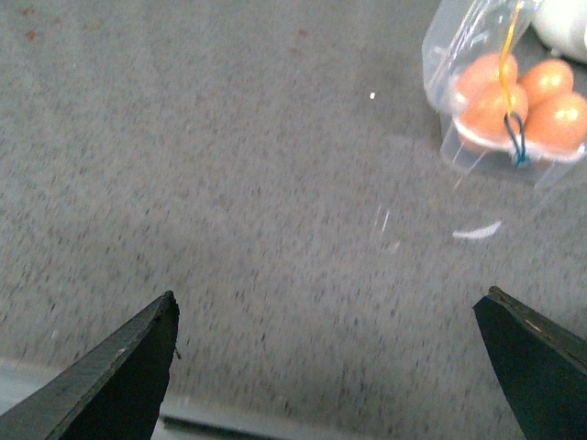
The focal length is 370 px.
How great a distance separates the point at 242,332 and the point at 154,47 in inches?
11.76

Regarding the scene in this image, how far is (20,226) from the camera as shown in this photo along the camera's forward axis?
0.21 m

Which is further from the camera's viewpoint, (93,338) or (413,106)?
(413,106)

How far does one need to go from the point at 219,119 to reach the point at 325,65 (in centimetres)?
13.6

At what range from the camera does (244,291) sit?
7.94 inches

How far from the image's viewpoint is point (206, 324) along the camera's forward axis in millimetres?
188

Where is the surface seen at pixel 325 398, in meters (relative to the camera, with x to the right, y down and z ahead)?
(0.015, 0.082, 0.172)

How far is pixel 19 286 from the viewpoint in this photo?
191 mm

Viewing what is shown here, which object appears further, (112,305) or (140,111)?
(140,111)

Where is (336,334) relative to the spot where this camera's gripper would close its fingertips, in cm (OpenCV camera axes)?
(1.4, 3.6, 9.0)

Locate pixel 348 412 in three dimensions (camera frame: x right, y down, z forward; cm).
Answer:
(2.6, 8.7, 16.9)

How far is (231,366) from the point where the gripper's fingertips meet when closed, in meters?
0.10

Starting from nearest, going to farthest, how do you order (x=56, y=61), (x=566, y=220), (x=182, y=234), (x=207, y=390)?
(x=207, y=390) < (x=182, y=234) < (x=566, y=220) < (x=56, y=61)

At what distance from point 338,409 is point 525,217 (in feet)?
0.64

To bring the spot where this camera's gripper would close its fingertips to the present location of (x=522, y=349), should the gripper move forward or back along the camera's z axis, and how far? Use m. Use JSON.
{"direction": "back", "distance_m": 0.018}

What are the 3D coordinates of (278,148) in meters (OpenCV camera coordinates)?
(-0.011, -0.058, 0.277)

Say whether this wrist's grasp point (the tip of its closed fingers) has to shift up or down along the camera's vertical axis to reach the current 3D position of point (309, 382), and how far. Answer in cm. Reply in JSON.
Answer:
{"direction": "down", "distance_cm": 5.4}

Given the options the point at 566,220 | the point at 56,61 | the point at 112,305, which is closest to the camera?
the point at 112,305

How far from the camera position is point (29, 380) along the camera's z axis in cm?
16.5

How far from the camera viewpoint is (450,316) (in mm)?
205

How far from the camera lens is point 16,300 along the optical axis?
0.19m

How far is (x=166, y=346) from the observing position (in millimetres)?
93

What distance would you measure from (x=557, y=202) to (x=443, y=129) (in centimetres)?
10.4

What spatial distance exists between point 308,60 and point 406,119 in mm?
119

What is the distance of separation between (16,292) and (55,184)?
0.253 feet

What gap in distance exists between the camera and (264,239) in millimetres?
224

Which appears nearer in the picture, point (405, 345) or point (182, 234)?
point (405, 345)
